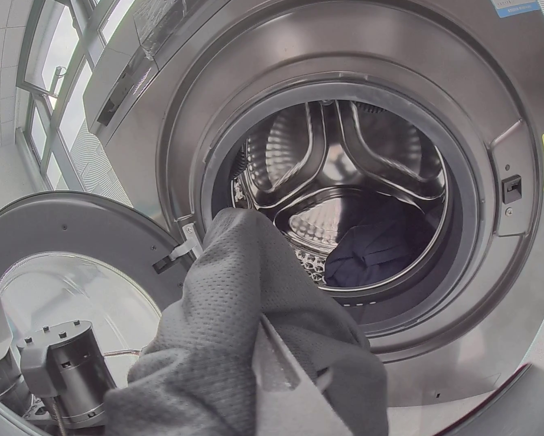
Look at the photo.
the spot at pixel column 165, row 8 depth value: 13.5 cm
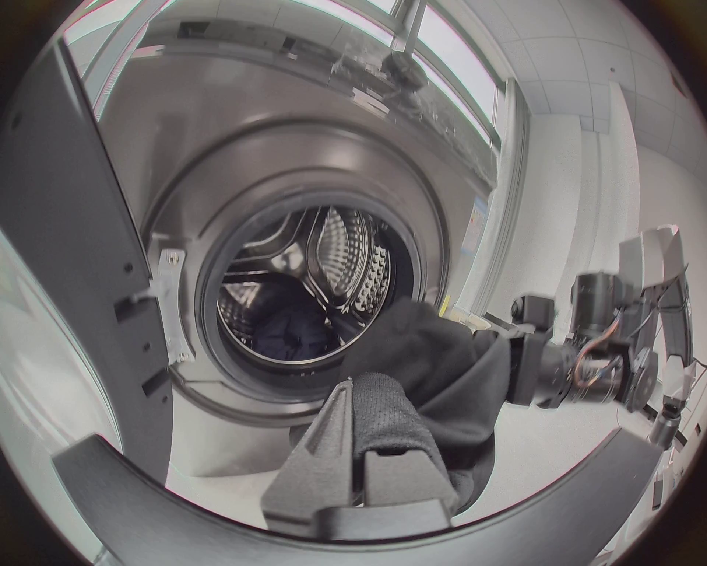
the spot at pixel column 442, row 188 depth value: 25.2 cm
